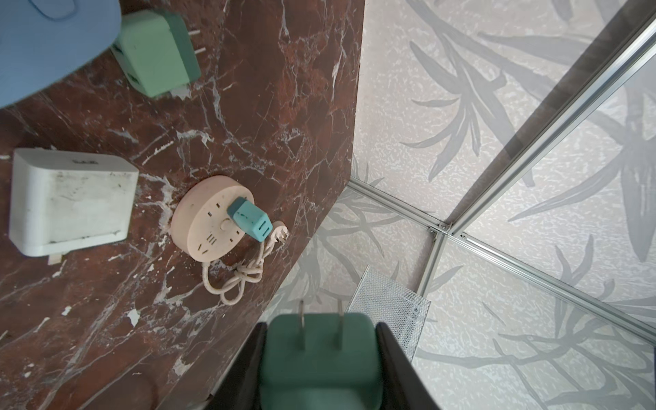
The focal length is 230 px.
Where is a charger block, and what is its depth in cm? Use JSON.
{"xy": [71, 190], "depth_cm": 14.5}
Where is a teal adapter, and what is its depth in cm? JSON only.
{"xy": [249, 217], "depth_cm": 27.2}
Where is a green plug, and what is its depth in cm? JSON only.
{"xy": [151, 49], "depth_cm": 15.4}
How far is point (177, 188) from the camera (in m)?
0.244
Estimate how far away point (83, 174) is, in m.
0.146
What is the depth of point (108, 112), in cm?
16.9
